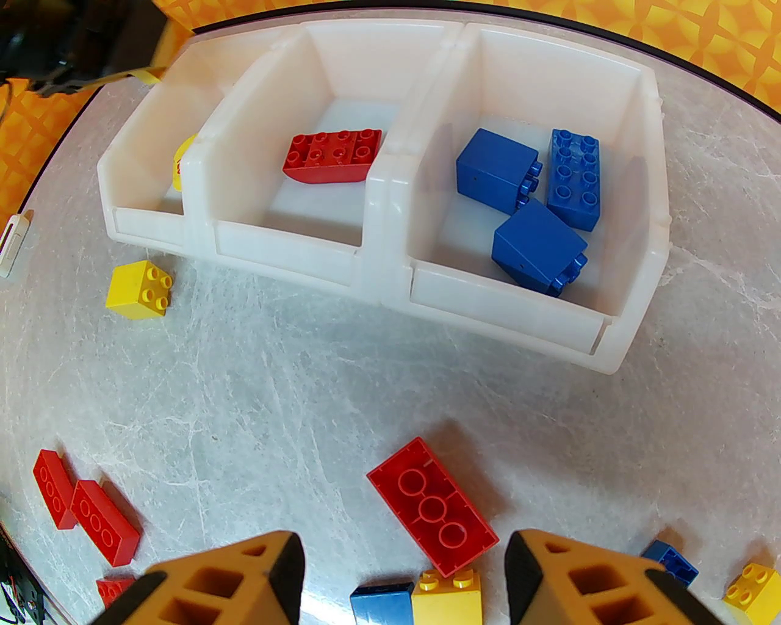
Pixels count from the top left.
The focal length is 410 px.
Sweeping your eyes across from the right edge, would the yellow lego at x=139, y=287 be seen before or after the midpoint?
Answer:
after
Where, right or left, would the yellow lego at x=139, y=287 be in a left-right mirrored copy of the picture?
Answer:
right
Would tapping the dark blue brick at x=540, y=252 from the right move it closer to the middle of the image?
Answer:
yes
Would the yellow brick at x=454, y=600 lead if the yellow brick at x=454, y=600 and the yellow lego at x=139, y=287 got reeled in toward the camera together?
Answer:
yes
If the items were listed from top to bottom as they appear in the image, would the yellow lego at x=139, y=287 come after the yellow brick at x=454, y=600?
Answer:
no
